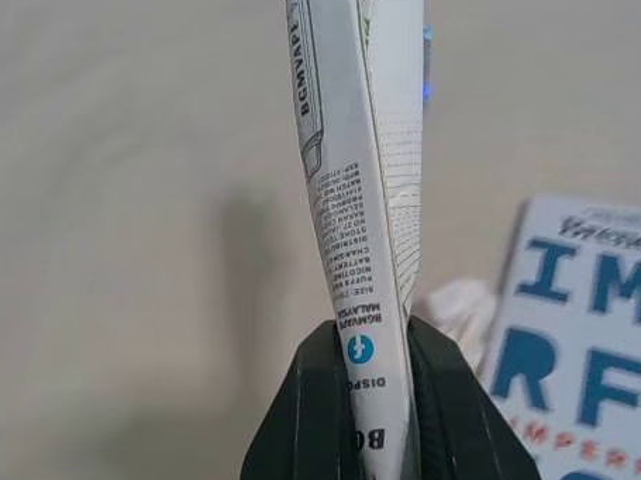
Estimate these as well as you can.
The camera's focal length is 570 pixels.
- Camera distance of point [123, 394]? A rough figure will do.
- The depth is 254 mm.
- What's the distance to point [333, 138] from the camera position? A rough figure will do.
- Roughly 97 mm.
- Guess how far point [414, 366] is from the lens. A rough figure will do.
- Estimated at 85 mm.
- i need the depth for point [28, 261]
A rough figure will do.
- I'd estimate 291 mm.
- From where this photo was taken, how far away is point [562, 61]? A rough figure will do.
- I'd say 399 mm.
